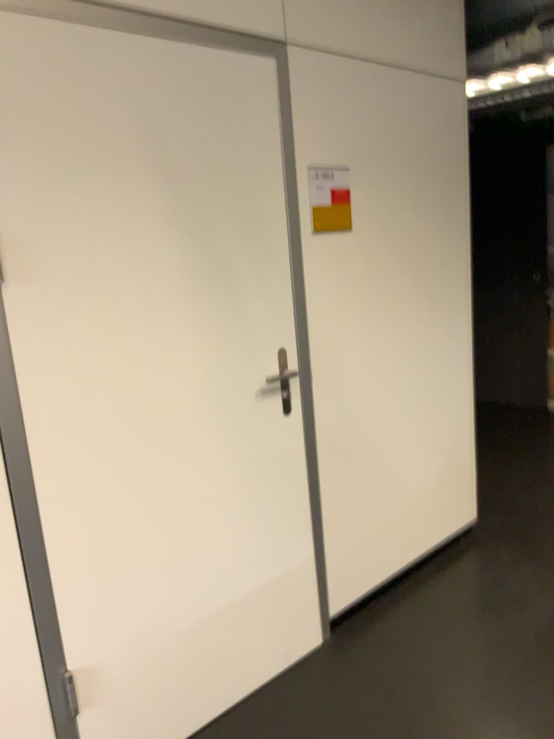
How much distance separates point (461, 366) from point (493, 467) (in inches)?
47.6

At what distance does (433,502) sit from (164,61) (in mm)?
2098

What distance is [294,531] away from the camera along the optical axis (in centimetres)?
219

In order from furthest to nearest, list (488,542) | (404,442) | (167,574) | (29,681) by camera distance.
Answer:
1. (488,542)
2. (404,442)
3. (167,574)
4. (29,681)

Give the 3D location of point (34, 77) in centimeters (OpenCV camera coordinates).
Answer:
(-57, -67, 145)

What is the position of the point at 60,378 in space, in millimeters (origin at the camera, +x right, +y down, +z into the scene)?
(-542, 27, 1554)

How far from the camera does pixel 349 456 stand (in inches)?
93.2

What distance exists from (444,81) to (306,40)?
83 centimetres

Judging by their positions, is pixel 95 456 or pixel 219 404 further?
pixel 219 404

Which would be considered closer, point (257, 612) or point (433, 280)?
point (257, 612)

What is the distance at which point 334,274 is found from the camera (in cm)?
223

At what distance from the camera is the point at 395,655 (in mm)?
2207

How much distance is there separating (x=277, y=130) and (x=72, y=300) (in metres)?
0.88

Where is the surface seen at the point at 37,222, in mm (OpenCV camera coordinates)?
(-571, -344, 1480)

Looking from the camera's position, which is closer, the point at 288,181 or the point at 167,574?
the point at 167,574

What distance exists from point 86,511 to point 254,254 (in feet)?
2.98

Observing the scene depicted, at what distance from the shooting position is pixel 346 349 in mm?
2307

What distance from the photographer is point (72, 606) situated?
163 centimetres

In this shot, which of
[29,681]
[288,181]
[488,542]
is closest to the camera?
[29,681]

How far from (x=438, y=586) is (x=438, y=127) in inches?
75.7

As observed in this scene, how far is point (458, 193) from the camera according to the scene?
2.76 m

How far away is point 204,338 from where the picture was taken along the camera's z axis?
6.10 feet

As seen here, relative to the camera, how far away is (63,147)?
1509 millimetres
